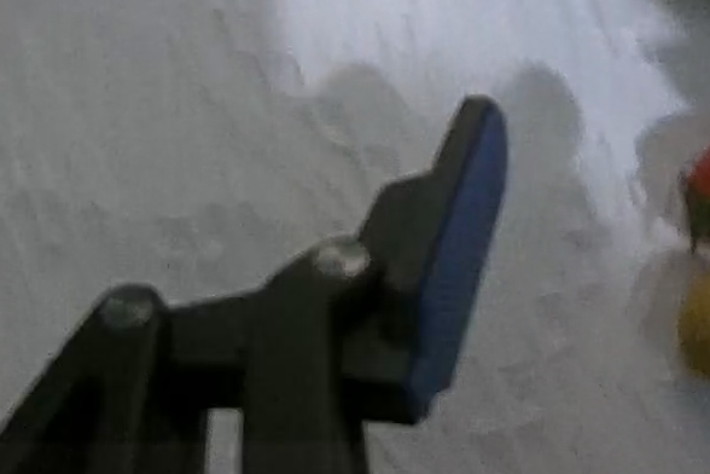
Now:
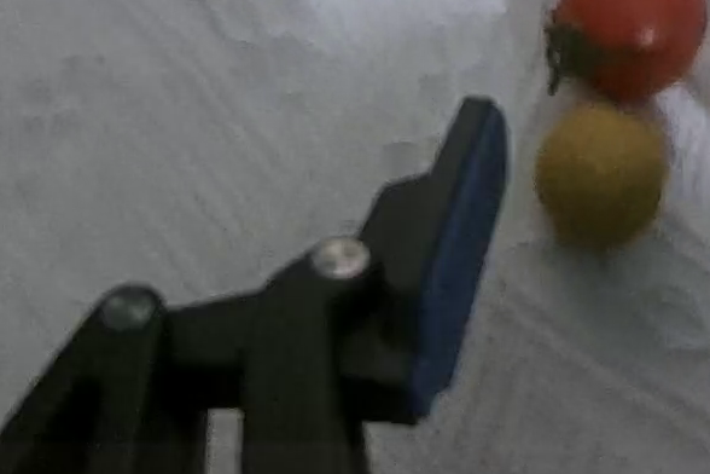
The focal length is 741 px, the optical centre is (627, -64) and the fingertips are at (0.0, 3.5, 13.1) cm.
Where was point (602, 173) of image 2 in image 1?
out of view
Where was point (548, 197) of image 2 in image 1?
[689, 343]
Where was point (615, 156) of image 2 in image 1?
out of view
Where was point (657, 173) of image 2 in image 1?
out of view
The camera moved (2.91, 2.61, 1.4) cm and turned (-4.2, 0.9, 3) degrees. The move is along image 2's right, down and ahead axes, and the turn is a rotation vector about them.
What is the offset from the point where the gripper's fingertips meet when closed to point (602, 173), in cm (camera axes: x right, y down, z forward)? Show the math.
In image 1: out of view, so can't triangulate
Depth ~ 12.3 cm
Right of the camera ~ -0.4 cm
Down from the camera ~ 4.1 cm
Offset = (right, down, depth) - fingertips = (-0.4, 4.1, 12.3) - (0.0, 3.5, 13.1) = (-0.4, 0.6, -0.8) cm
If I closed now, would that point be between the fingertips? yes
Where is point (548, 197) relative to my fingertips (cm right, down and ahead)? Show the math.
In image 1: (689, 343)
Lens distortion: too large to triangulate
Depth ~ 12.4 cm
Right of the camera ~ -1.4 cm
Down from the camera ~ 4.6 cm
Offset = (right, down, depth) - fingertips = (-1.4, 4.6, 12.4) - (0.0, 3.5, 13.1) = (-1.4, 1.1, -0.7) cm
If I closed now, would that point be between the fingertips? yes
